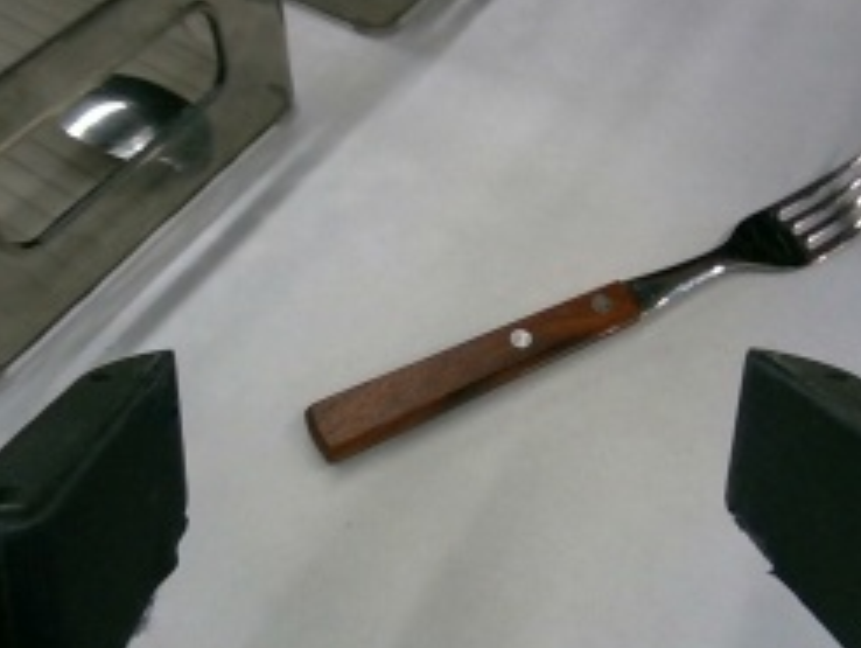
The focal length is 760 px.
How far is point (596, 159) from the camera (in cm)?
25.9
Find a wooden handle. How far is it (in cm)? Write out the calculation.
Position in the image: (407, 397)
Endpoints: (313, 437), (636, 302)
Span in the image = √((636 − 313)² + (437 − 302)²) = 350 px
Actual span ≈ 9.9 cm
Depth = focal length × actual span / span in the image = 760 × 9.9 / 350 = 21.5 cm
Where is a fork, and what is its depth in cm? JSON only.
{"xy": [803, 225], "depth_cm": 23.9}
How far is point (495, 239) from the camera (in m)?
0.240
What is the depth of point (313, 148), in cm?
26.2
